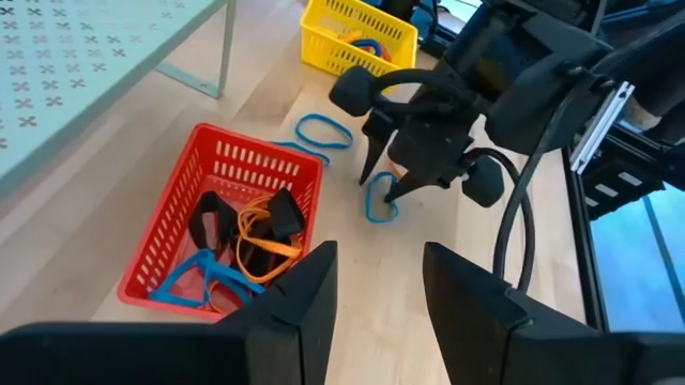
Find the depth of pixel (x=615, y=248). ~193.9cm
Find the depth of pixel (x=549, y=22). ~23.0cm
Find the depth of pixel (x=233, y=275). ~26.2cm
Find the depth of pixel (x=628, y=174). ~65.3cm
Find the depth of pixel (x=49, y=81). ~17.8cm
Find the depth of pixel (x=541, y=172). ~53.3cm
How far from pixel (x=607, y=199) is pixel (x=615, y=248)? ~160.5cm
